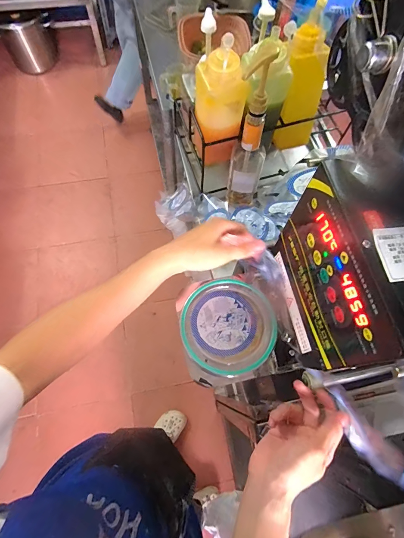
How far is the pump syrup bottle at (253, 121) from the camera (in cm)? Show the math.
Edges: (265, 51), (238, 206)
True span: about 31.4 cm
Span in the image = sqrt((265 - 238)^2 + (206 - 51)^2) = 157 px
Focal length: about 300 px
Depth = focal length * true span / span in the image = 300 * 31.4 / 157 = 60.0 cm
